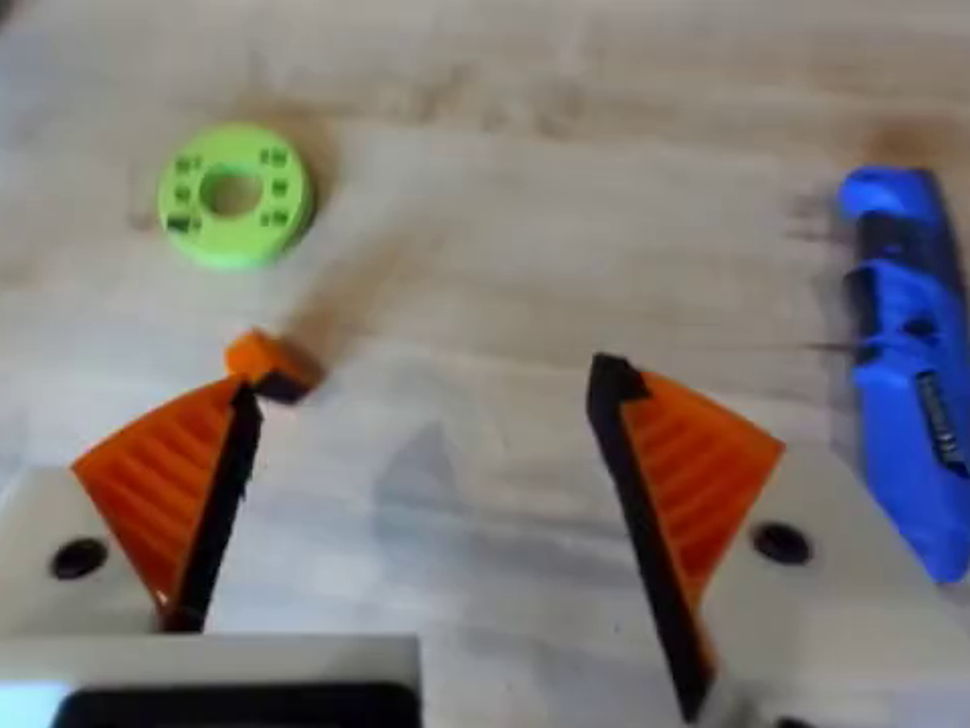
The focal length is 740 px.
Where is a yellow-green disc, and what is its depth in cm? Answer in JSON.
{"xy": [233, 201], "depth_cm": 44.6}
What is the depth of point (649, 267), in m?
0.42
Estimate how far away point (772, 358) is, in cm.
40.1
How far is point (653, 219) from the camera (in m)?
0.42
